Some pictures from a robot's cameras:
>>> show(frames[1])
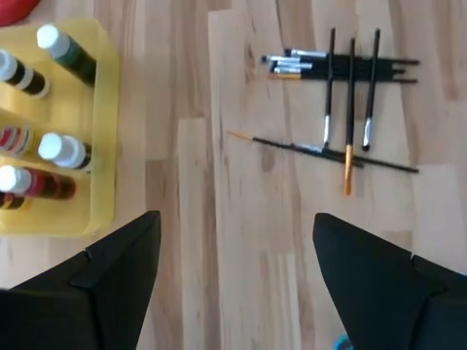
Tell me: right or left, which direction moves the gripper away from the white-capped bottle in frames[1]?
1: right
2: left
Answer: 1
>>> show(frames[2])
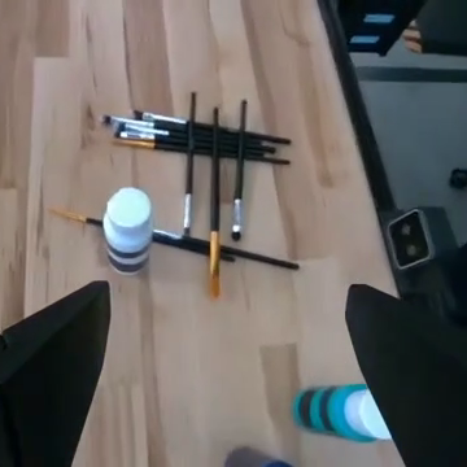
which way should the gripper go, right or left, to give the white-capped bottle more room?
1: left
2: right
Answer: 2
